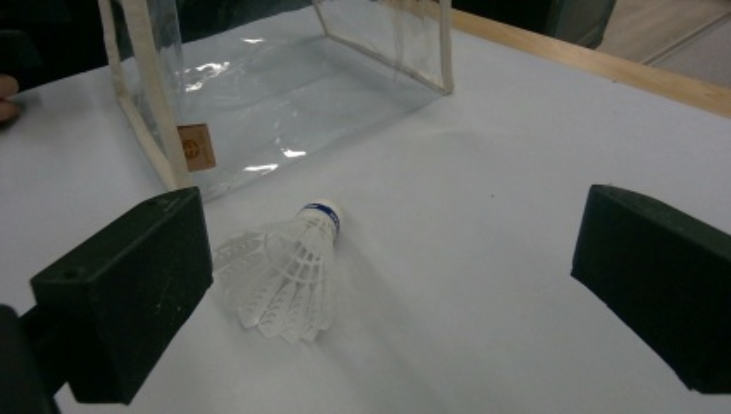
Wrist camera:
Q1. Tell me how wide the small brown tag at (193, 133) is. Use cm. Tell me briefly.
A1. Close to 1.6 centimeters.

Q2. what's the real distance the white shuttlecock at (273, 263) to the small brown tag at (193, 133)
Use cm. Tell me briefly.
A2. Straight line: 9.4 centimeters.

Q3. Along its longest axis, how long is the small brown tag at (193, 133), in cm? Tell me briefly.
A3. Roughly 3.0 centimeters at its longest.

